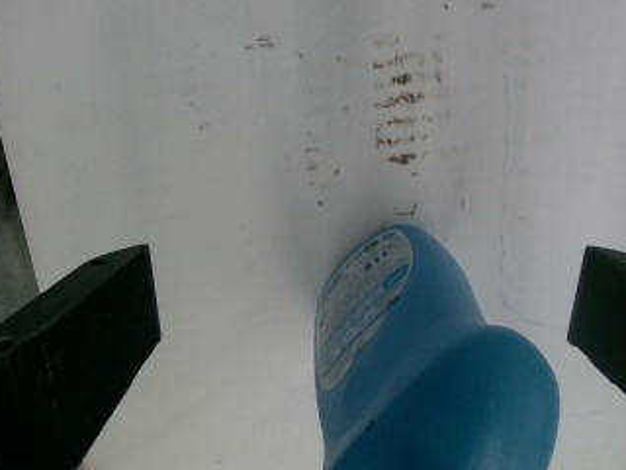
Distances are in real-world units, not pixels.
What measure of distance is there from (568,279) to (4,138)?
1.181 ft

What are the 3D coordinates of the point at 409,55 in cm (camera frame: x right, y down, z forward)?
(5.5, -10.2, 23.9)

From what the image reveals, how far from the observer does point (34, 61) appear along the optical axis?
24.4 centimetres

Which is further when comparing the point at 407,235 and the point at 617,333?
the point at 407,235

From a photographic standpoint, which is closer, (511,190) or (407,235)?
(407,235)

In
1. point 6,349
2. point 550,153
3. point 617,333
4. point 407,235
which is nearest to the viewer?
point 6,349

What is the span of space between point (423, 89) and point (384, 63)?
0.088ft

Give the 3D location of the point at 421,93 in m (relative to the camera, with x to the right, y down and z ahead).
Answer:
(0.063, -0.082, 0.244)

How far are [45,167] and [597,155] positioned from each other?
333 millimetres

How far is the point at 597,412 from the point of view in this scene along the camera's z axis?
296mm

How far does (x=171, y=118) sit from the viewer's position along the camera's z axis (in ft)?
0.821

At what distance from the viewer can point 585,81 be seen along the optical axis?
0.789 ft

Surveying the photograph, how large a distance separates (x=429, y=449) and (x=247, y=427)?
22.7cm

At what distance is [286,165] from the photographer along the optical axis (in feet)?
0.841

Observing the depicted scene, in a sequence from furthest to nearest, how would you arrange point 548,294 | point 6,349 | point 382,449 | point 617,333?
point 548,294 > point 382,449 > point 617,333 > point 6,349

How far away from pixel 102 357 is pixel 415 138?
0.216 m

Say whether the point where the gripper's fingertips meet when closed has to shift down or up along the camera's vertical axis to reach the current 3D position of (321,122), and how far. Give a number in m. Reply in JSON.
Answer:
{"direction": "up", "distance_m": 0.072}

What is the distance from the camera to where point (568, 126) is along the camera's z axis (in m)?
0.247

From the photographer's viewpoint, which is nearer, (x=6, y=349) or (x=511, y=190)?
(x=6, y=349)

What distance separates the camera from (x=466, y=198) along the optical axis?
0.852ft

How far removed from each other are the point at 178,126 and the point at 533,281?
0.793 feet

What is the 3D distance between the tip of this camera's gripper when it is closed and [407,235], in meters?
0.123

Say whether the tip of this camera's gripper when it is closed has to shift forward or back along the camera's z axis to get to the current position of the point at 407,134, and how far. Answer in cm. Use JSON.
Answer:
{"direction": "forward", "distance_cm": 13.8}

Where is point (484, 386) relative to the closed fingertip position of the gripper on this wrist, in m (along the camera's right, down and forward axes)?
(0.034, 0.034, 0.000)

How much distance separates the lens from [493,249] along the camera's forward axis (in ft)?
0.877

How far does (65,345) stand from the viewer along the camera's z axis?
67 mm

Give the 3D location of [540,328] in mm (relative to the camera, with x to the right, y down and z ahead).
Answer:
(153, 62, 281)
